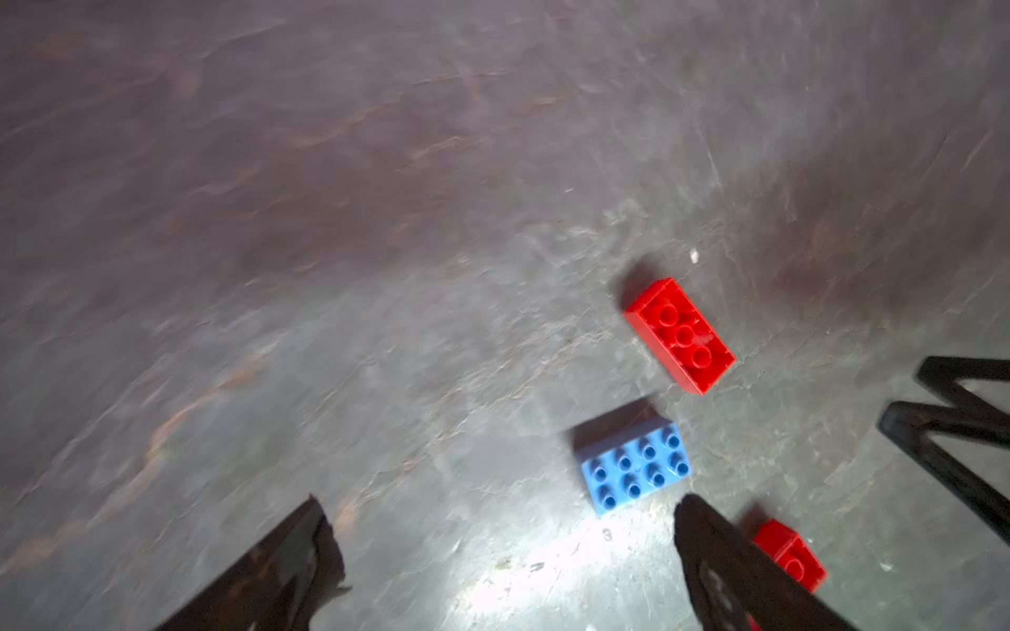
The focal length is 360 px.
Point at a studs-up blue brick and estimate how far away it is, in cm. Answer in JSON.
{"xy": [647, 463], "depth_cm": 21.4}
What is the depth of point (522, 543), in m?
0.22
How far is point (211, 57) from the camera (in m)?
0.21
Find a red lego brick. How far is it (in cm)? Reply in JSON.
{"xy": [664, 316], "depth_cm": 22.4}
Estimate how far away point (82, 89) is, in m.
0.21
